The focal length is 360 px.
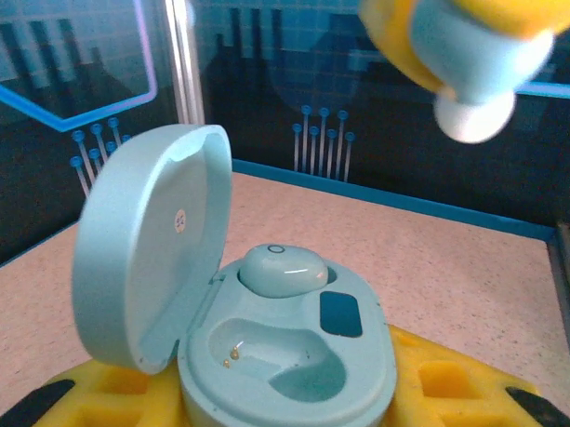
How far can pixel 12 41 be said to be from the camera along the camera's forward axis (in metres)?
0.481

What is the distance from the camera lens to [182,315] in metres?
0.073

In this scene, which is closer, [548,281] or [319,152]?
[548,281]

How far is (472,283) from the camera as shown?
0.477 m

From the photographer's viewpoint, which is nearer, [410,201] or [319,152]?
[410,201]

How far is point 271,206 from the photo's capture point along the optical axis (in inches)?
25.31

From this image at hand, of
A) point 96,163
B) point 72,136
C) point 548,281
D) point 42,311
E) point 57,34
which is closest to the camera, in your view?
point 42,311

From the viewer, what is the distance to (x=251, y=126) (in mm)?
771

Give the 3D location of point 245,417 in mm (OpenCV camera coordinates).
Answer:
(-6, 29, 51)

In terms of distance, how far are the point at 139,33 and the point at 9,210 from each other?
374 millimetres

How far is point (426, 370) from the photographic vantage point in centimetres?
6.6

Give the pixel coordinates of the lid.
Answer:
(148, 243)

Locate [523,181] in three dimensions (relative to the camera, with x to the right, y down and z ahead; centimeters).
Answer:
(38.7, -5.1, 58.5)

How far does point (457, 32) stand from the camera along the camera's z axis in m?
0.051

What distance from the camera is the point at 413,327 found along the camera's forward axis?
0.415 metres

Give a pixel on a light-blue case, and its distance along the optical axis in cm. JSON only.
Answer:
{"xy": [366, 358], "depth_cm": 6.2}

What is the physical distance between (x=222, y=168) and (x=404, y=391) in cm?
6.0

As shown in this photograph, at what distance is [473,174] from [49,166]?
0.695 metres

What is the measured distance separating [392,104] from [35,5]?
0.555 metres
